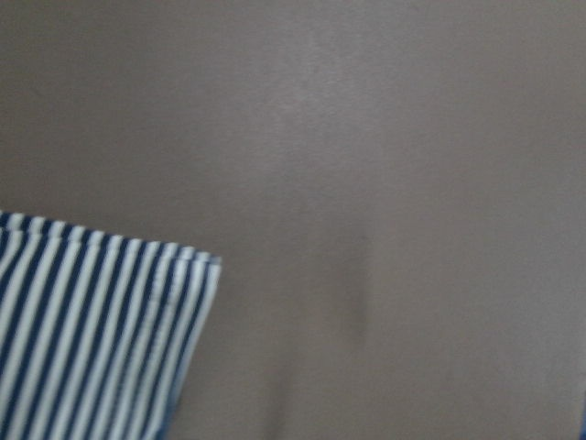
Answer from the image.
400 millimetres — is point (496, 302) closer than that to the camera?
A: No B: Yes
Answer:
B: Yes
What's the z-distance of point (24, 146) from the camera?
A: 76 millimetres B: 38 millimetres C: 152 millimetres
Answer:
C: 152 millimetres
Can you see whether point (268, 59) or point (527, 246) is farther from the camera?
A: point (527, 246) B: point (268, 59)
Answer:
A: point (527, 246)
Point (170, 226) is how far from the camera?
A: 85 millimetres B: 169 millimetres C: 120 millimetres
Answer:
B: 169 millimetres
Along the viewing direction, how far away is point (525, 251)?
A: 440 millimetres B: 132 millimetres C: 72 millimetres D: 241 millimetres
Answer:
D: 241 millimetres
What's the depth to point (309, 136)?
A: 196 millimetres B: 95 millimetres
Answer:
A: 196 millimetres
